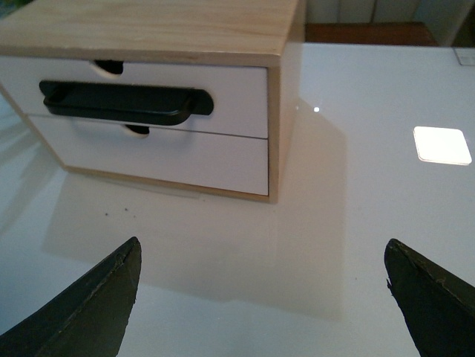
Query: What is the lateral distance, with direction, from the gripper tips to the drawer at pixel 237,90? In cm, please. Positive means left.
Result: +0.9
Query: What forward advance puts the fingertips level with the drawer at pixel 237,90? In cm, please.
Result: 20.5
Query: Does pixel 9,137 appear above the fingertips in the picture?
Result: yes
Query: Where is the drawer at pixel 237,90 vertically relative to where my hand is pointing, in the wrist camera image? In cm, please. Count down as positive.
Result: -0.6
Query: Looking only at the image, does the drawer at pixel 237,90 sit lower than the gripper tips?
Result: no
